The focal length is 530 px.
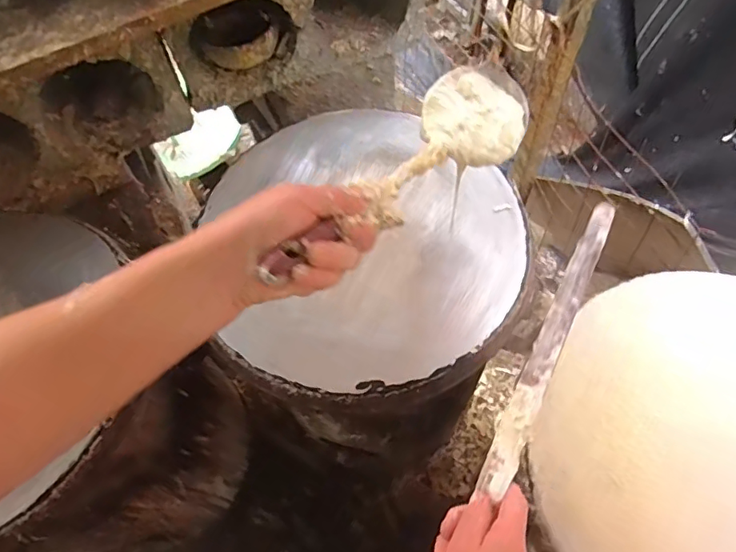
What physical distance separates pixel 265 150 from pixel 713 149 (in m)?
1.000

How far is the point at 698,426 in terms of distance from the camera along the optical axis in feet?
1.563

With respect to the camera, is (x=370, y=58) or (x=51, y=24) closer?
(x=51, y=24)

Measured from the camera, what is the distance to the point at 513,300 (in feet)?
1.804

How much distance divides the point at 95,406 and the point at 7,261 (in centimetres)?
45.1

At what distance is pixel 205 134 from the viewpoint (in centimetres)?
165.5

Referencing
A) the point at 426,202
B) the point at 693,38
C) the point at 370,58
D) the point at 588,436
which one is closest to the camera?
the point at 588,436

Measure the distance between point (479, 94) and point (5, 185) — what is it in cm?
64.5

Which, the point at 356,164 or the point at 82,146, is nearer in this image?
the point at 356,164

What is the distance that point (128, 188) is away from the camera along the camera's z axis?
0.794 m

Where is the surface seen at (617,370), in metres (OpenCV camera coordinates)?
(0.239, 0.090, 0.505)

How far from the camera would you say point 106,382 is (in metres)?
0.302

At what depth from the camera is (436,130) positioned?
1.643ft

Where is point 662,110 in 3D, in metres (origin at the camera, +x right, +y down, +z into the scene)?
(0.680, -0.383, 1.216)

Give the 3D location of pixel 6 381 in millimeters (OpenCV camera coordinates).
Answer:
(-190, 55, 276)

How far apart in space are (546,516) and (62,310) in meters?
0.409

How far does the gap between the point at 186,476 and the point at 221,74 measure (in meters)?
0.588

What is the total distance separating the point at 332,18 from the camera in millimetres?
825

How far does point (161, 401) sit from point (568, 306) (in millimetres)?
445

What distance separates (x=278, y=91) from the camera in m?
0.807

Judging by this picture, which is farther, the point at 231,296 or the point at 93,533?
the point at 93,533

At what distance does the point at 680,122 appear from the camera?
118.7 centimetres

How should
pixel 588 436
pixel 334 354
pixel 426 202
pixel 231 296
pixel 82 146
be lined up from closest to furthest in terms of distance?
pixel 231 296 < pixel 588 436 < pixel 334 354 < pixel 426 202 < pixel 82 146
